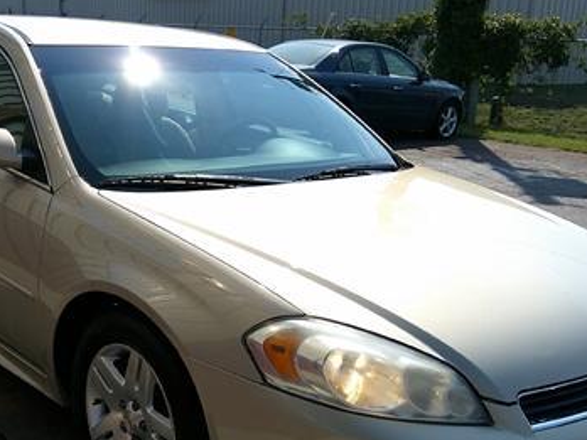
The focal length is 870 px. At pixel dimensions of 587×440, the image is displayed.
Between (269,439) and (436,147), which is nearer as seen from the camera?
(269,439)

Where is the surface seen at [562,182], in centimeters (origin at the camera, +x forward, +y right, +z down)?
(1042, 306, -41)

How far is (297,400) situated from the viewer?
2.24 m

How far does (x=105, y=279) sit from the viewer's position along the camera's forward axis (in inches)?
107

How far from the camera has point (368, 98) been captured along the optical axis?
12.5m

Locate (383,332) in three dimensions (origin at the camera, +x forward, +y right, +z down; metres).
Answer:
(2.28, 0.23, 0.29)

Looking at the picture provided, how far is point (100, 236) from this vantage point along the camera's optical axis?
9.15 feet

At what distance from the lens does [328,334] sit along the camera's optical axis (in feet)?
7.45

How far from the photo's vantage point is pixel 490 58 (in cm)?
1594

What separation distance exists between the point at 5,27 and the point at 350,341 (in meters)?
2.26

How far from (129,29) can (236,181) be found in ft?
3.98

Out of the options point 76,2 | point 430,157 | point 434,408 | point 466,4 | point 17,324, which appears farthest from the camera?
point 76,2

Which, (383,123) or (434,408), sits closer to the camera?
(434,408)

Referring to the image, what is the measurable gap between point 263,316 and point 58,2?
37.6 meters

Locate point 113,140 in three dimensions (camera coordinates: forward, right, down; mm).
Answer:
(3226, -666, -294)

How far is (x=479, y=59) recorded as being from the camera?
15751 millimetres

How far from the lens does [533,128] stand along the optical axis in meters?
16.5

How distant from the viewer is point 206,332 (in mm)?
2408

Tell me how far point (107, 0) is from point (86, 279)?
34.3 meters

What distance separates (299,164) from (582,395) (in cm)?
152

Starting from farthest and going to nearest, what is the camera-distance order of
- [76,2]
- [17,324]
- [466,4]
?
[76,2] > [466,4] > [17,324]

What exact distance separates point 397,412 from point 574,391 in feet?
1.72

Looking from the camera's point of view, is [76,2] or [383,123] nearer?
[383,123]
